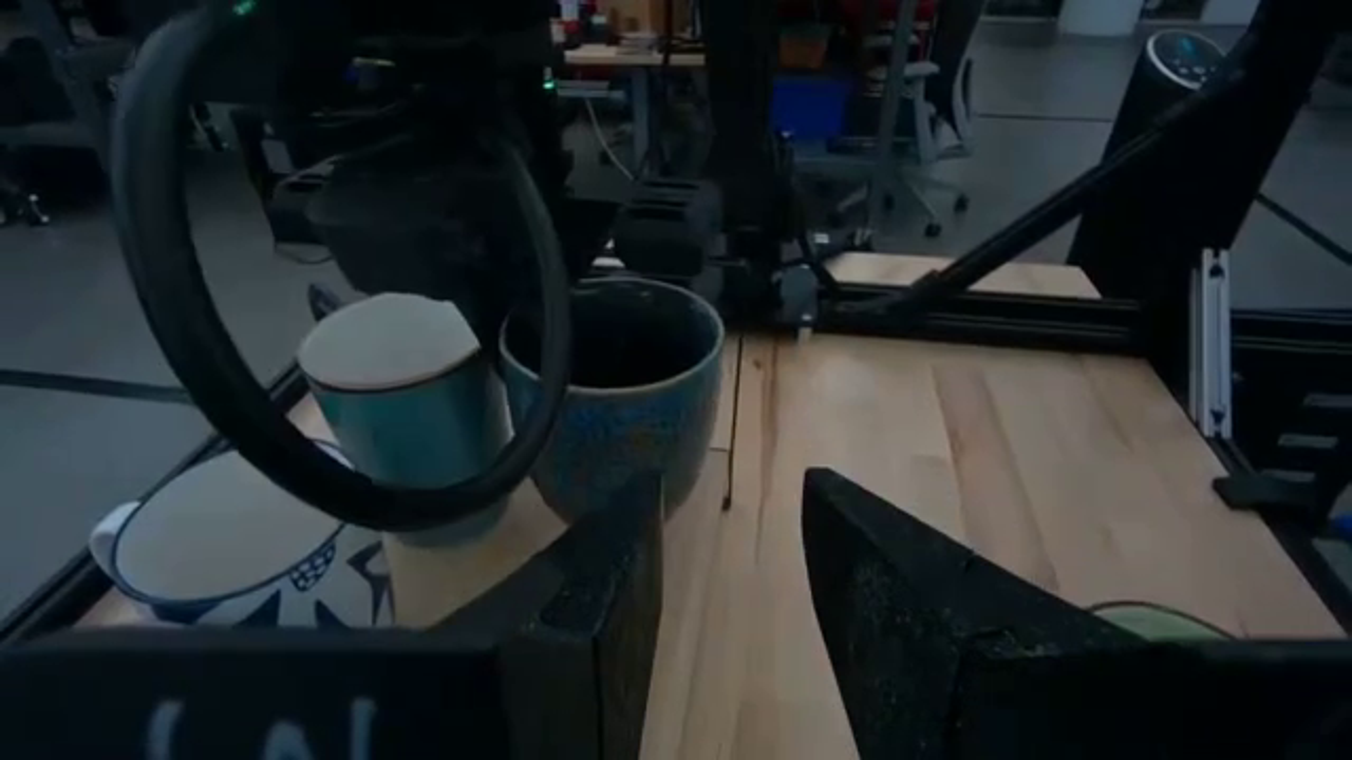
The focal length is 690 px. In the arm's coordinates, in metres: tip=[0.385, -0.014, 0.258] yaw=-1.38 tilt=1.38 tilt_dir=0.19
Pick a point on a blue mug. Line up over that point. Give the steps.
Blue mug: at (222, 556)
Going straight down, the gripper lands: below the image
Offset right in the image ~ -0.170 m
Offset up in the image ~ 0.089 m
Image right, in the arm's axes = (cos(yaw), sin(yaw)) = (cos(-1.38), sin(-1.38)) = (0.190, -0.982)
Image up, in the arm's axes = (-sin(yaw), cos(yaw)) = (0.982, 0.190)
Move = offset right * image right + offset up * image up = -0.170 * (0.190, -0.982) + 0.089 * (0.982, 0.190) = (0.055, 0.184) m
Goal = tip + move = (0.385, -0.014) + (0.055, 0.184) = (0.440, 0.170) m
Distance to move = sqrt(0.055**2 + 0.184**2) = 0.192 m
Lined up before moving (within 0.02 m)? 0.192 >= 0.02, so no
